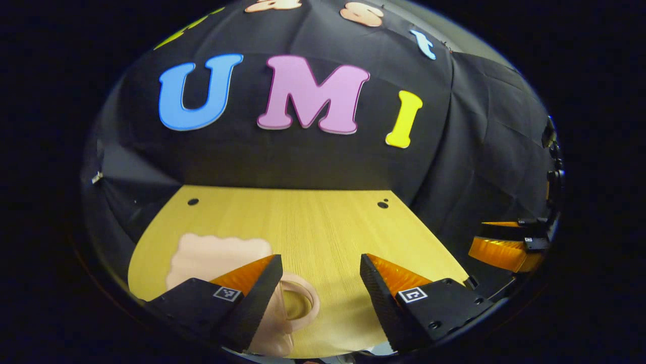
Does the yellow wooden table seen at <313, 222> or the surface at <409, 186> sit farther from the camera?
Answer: The surface at <409, 186> is further away.
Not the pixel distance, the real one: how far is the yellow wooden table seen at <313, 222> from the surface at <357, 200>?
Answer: Close to 11.6 inches.
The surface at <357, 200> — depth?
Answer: Approximately 31.6 inches.
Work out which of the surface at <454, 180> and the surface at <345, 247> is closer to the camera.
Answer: That's the surface at <345, 247>.
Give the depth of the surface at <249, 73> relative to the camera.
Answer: Depth: 14.8 inches.
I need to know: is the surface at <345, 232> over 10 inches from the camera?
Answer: yep
